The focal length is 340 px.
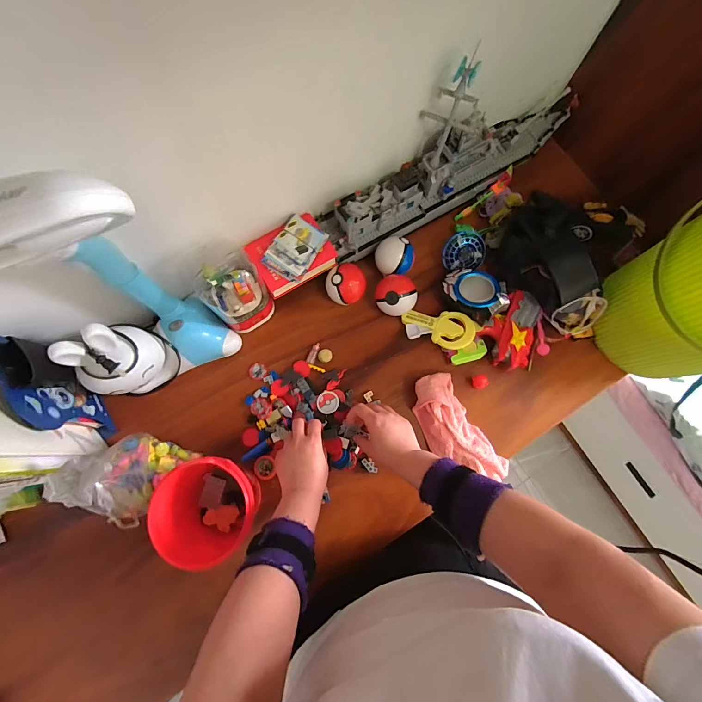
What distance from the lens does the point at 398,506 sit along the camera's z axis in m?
0.59

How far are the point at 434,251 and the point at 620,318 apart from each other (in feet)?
1.13

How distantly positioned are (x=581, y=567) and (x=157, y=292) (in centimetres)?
59.8

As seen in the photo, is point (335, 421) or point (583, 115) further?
point (583, 115)

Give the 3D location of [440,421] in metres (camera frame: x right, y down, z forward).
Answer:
(0.151, 0.119, 0.577)

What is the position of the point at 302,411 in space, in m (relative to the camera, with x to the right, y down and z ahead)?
(-0.085, 0.106, 0.599)

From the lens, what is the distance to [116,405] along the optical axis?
60.8cm

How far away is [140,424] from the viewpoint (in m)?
0.61

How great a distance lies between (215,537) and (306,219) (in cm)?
54.5

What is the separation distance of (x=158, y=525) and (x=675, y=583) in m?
1.66

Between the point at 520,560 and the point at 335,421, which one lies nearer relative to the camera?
the point at 520,560

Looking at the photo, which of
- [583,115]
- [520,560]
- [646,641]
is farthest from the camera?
[583,115]

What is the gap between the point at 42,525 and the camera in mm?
593

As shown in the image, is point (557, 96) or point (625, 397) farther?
point (625, 397)

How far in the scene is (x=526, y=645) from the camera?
21.5 centimetres

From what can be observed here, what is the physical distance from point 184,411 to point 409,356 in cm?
42.2

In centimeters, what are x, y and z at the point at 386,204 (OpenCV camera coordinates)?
(6.4, -26.2, 61.3)

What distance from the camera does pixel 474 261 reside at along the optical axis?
66.7cm

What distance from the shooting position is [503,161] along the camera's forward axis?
0.68 metres

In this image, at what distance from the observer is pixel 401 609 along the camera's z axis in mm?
349

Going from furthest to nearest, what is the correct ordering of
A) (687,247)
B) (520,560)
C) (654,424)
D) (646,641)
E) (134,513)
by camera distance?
(654,424), (134,513), (687,247), (520,560), (646,641)

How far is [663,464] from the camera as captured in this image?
956 mm

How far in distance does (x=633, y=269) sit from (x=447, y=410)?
38.0 centimetres
